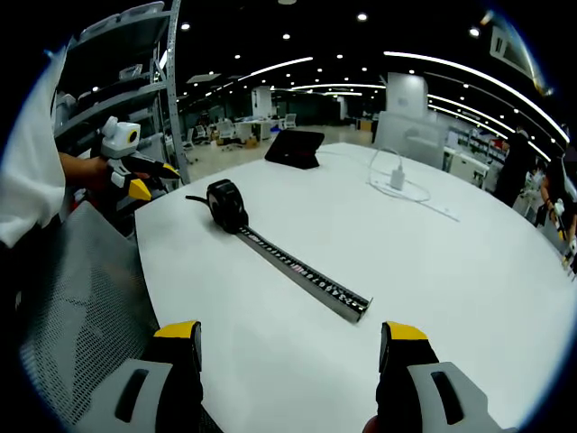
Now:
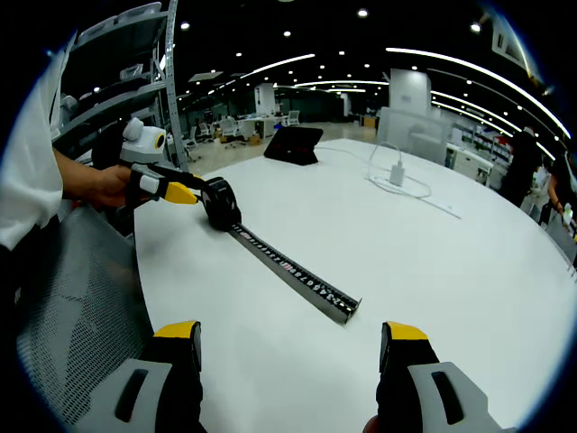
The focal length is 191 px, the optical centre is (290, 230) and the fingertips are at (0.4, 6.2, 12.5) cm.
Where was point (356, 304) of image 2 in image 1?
[367, 303]
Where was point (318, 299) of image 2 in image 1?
[331, 299]
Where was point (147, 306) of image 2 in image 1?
[154, 308]
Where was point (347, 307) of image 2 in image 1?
[359, 307]
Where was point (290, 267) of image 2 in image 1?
[301, 269]
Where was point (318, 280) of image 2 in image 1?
[330, 281]
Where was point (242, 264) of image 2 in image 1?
[249, 266]
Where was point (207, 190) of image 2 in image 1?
[215, 193]
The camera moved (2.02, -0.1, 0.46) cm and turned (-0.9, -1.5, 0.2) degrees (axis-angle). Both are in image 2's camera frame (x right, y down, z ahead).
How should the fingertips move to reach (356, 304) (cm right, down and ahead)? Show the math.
In image 1: (367, 303)
Lens distortion: too large to triangulate
Depth ≈ 18.5 cm
Right of the camera ≈ 7.0 cm
Down from the camera ≈ 7.9 cm
From the fingertips = (right, down, depth) − fingertips = (7.0, 7.9, 18.5) − (0.4, 6.2, 12.5) = (6.6, 1.7, 6.0) cm
Between the fingers? no
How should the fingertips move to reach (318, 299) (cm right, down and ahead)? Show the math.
In image 1: (331, 299)
Lens distortion: small
Corrected for the turn = (331, 299) rotated by (0.9, 1.5, -0.2) degrees = (336, 296)
Parallax in x = 336 − 318 = 18 px
Pixels from centre = 336 − 290 = 46 px
Depth = (focal length × move right − pixels from centre × move ahead) / parallax = (191 × 2.02 − 46 × 0.46) / 18 = (385.82 − 21.16) / 18 = 364.66 / 18 = 20.3 cm
Right of the camera ≈ 3.1 cm
Down from the camera ≈ 7.7 cm
From the fingertips = (right, down, depth) − fingertips = (3.1, 7.7, 20.3) − (0.4, 6.2, 12.5) = (2.7, 1.5, 7.8) cm
Between the fingers? no
